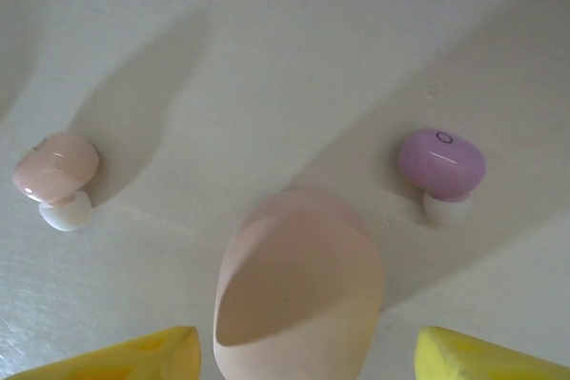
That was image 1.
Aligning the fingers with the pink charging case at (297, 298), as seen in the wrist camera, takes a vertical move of 1.4 centimetres up.
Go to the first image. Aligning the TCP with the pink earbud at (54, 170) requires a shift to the left.
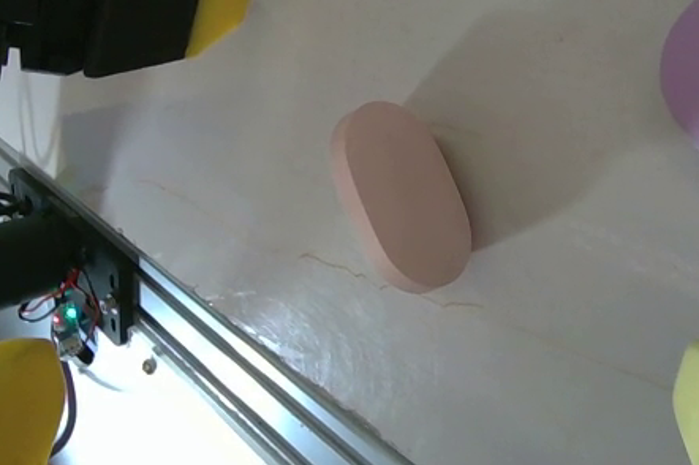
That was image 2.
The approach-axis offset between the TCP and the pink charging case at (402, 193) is 8.9 centimetres.
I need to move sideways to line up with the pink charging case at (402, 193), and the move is 1.0 centimetres right.
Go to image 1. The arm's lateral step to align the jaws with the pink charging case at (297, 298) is 0.3 centimetres left.
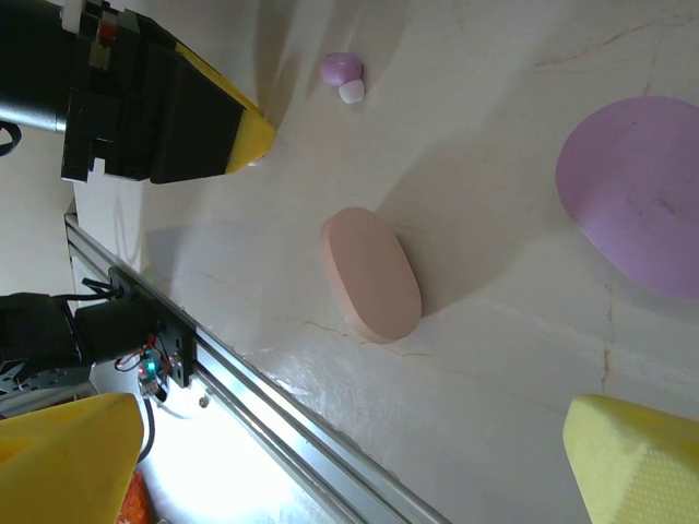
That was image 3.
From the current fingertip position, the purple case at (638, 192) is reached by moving 7.7 centimetres right, 3.7 centimetres up and 4.3 centimetres forward.
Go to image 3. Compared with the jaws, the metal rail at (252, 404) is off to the left.
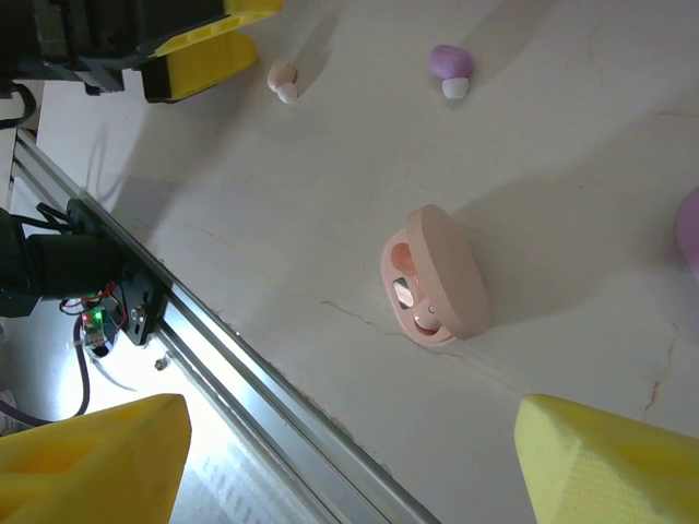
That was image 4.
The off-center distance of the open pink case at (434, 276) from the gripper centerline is 3.1 centimetres right.
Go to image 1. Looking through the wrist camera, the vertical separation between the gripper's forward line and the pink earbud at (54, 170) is 4.0 centimetres up.
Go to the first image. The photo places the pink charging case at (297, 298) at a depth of 8.9 centimetres.
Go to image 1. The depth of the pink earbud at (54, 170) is 9.3 centimetres.
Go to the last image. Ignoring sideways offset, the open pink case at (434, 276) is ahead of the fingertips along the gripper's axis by 7.7 centimetres.
